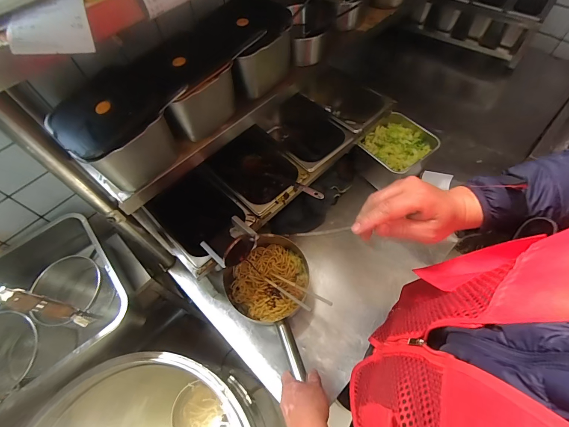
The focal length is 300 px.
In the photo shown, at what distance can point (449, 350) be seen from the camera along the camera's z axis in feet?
0.829

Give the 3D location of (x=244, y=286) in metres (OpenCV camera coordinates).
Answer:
(-0.097, 0.179, 0.732)

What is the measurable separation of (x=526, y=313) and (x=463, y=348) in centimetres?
5.3

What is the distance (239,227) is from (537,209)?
51.1cm

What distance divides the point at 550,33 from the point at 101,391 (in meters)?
1.930

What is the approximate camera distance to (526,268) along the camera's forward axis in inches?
10.29

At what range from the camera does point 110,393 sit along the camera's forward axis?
0.776 metres

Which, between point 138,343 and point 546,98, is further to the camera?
point 546,98

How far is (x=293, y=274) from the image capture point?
0.732 m

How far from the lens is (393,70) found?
4.455ft

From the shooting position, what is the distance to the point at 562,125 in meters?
0.983

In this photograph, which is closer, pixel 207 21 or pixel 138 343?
pixel 207 21

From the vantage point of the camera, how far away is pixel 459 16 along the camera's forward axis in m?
1.068

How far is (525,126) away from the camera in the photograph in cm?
101.5

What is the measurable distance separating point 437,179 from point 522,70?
0.769 meters

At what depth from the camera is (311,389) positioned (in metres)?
0.519

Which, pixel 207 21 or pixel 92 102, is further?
pixel 207 21

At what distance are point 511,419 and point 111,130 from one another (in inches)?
22.03

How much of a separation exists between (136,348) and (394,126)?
120.4 cm

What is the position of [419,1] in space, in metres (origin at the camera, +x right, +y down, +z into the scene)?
(0.476, -0.749, 1.051)

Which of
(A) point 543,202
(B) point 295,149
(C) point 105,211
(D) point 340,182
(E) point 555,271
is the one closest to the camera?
(E) point 555,271

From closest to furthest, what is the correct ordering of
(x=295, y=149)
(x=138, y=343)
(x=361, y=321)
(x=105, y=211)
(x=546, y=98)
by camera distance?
1. (x=105, y=211)
2. (x=361, y=321)
3. (x=295, y=149)
4. (x=138, y=343)
5. (x=546, y=98)

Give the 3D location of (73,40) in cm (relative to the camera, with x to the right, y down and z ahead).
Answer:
(-24.5, -20.1, 34.7)
